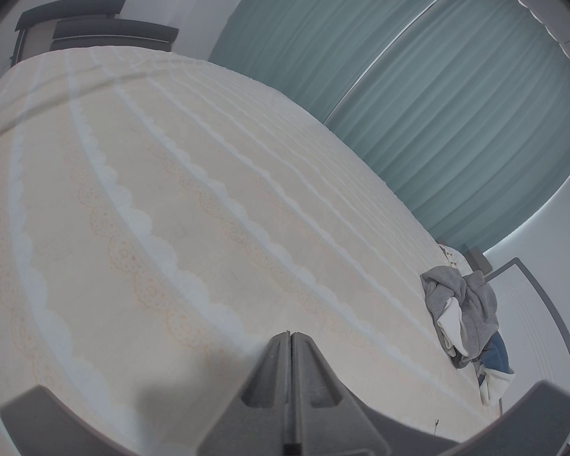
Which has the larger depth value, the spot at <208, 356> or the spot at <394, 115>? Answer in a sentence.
When the spot at <208, 356> and the spot at <394, 115> are compared by camera distance, the farther is the spot at <394, 115>.
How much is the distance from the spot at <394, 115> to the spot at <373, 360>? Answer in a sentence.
The spot at <394, 115> and the spot at <373, 360> are 1.516 m apart.
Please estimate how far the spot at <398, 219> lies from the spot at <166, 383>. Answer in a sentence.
Taking depth into account, the spot at <398, 219> and the spot at <166, 383> are 0.693 m apart.
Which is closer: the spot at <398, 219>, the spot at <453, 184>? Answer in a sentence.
Depth-wise, of the spot at <398, 219> and the spot at <453, 184>, the nearer is the spot at <398, 219>.
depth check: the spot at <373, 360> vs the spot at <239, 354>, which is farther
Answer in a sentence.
Given the spot at <373, 360> and the spot at <239, 354>, the farther one from the lens is the spot at <373, 360>.
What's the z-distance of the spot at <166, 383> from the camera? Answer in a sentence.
The spot at <166, 383> sits 0.059 m from the camera.
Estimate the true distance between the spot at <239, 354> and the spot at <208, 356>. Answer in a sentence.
The vector from the spot at <239, 354> to the spot at <208, 356> has a length of 0.018 m.
